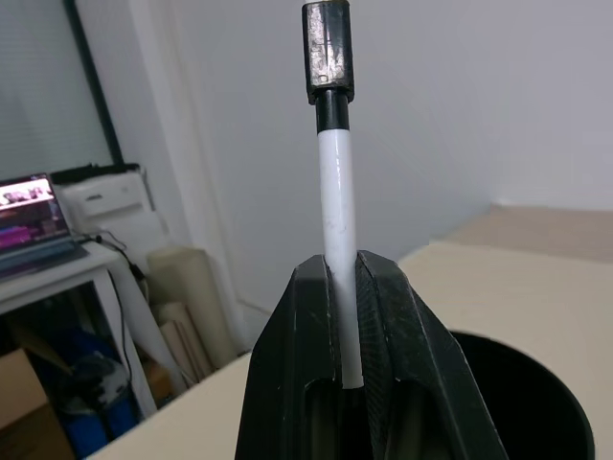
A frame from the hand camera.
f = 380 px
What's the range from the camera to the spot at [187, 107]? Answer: approx. 1222 mm
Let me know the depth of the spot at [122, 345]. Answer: approx. 1012 mm
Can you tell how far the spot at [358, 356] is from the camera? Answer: approx. 92 mm
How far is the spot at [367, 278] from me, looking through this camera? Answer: approx. 80 mm
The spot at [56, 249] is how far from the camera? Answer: approx. 1041 mm
